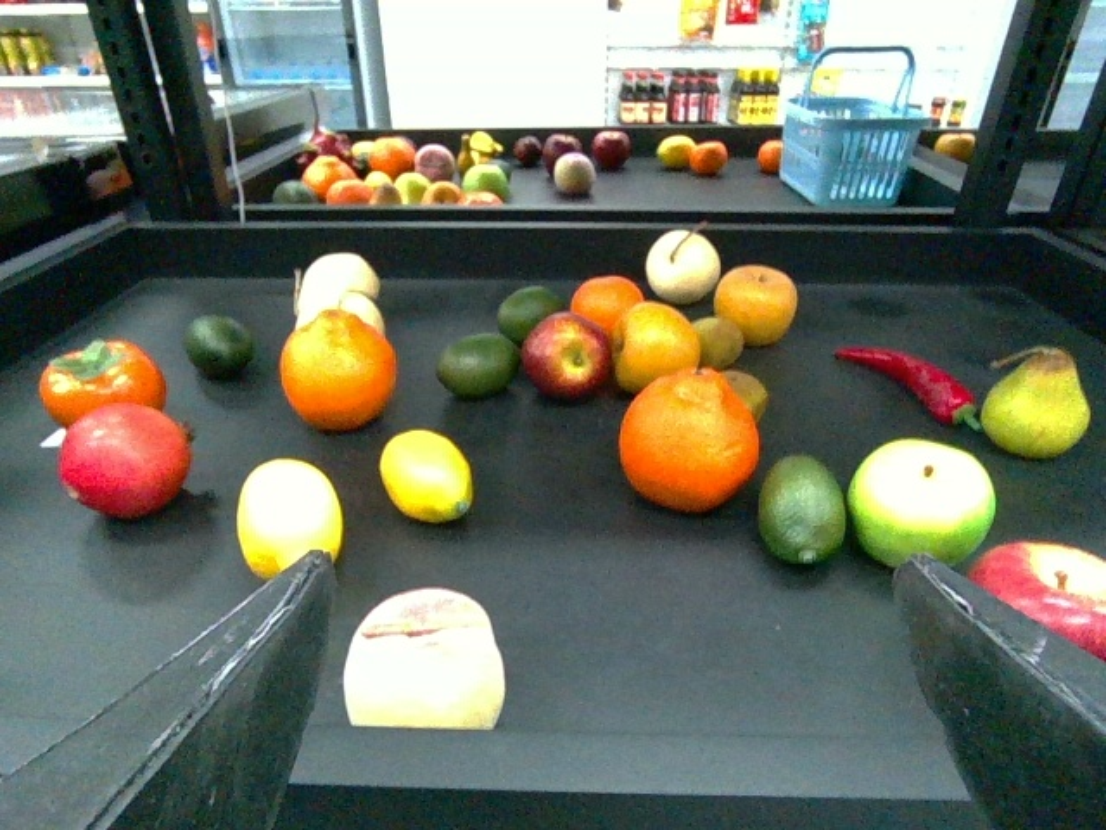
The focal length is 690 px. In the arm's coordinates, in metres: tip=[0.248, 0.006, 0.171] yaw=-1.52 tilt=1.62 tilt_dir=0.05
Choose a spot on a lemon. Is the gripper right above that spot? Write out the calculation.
Lemon: pixel (427, 472)
Spot straight below the gripper: below the picture
Error right in the picture ≈ -0.101 m
Error up in the picture ≈ 0.342 m
Picture right, in the arm's axes = (cos(yaw), sin(yaw)) = (cos(-1.52), sin(-1.52)) = (0.051, -0.999)
Picture up, in the arm's axes = (-sin(yaw), cos(yaw)) = (0.999, 0.051)
Move = error right × picture right + error up × picture up = -0.101 × (0.051, -0.999) + 0.342 × (0.999, 0.051) = (0.337, 0.118) m
New position = tip + move = (0.248, 0.006) + (0.337, 0.118) = (0.585, 0.124) m
Distance to move = √(0.337² + 0.118²) = 0.357 m
Lined up (within 0.02 m)? 0.357 ≥ 0.02, so no
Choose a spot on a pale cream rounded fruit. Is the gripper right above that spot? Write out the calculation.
Pale cream rounded fruit: pixel (424, 657)
Spot straight below the gripper: below the picture
Error right in the picture ≈ -0.075 m
Error up in the picture ≈ 0.165 m
Picture right, in the arm's axes = (cos(yaw), sin(yaw)) = (cos(-1.52), sin(-1.52)) = (0.051, -0.999)
Picture up, in the arm's axes = (-sin(yaw), cos(yaw)) = (0.999, 0.051)
Move = error right × picture right + error up × picture up = -0.075 × (0.051, -0.999) + 0.165 × (0.999, 0.051) = (0.161, 0.083) m
New position = tip + move = (0.248, 0.006) + (0.161, 0.083) = (0.409, 0.089) m
Distance to move = √(0.161² + 0.083²) = 0.181 m
Lined up (within 0.02 m)? 0.181 ≥ 0.02, so no
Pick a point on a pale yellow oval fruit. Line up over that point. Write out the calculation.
Pale yellow oval fruit: pixel (289, 516)
Spot straight below the gripper: below the picture
Error right in the picture ≈ -0.181 m
Error up in the picture ≈ 0.286 m
Picture right, in the arm's axes = (cos(yaw), sin(yaw)) = (cos(-1.52), sin(-1.52)) = (0.051, -0.999)
Picture up, in the arm's axes = (-sin(yaw), cos(yaw)) = (0.999, 0.051)
Move = error right × picture right + error up × picture up = -0.181 × (0.051, -0.999) + 0.286 × (0.999, 0.051) = (0.276, 0.195) m
New position = tip + move = (0.248, 0.006) + (0.276, 0.195) = (0.524, 0.201) m
Distance to move = √(0.276² + 0.195²) = 0.338 m
Lined up before moving (within 0.02 m)? 0.338 ≥ 0.02, so no
